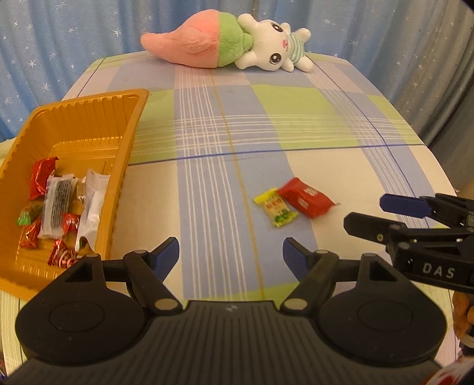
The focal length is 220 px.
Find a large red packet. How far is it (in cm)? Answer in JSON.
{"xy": [305, 198], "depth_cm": 23.3}
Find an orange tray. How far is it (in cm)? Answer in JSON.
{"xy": [91, 131], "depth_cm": 28.0}
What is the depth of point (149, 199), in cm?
24.8
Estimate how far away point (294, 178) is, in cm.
27.5
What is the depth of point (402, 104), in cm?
90.3
